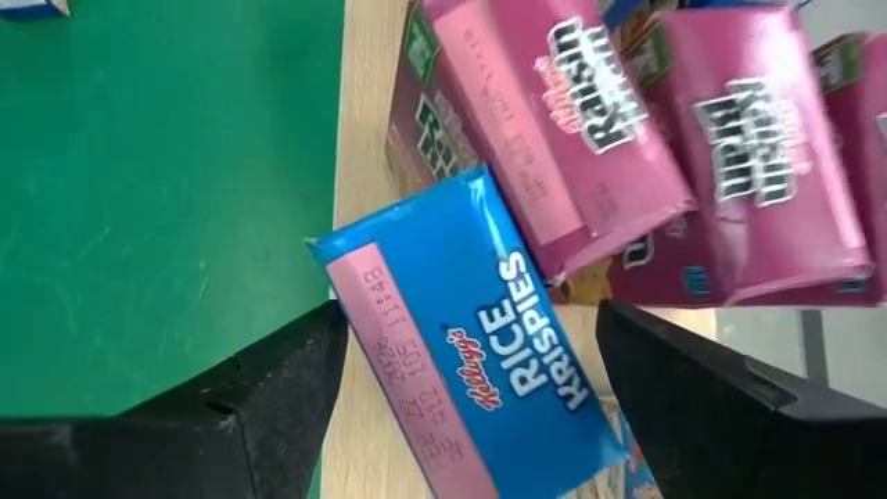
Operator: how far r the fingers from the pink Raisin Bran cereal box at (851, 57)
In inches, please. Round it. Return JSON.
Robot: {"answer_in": 5}
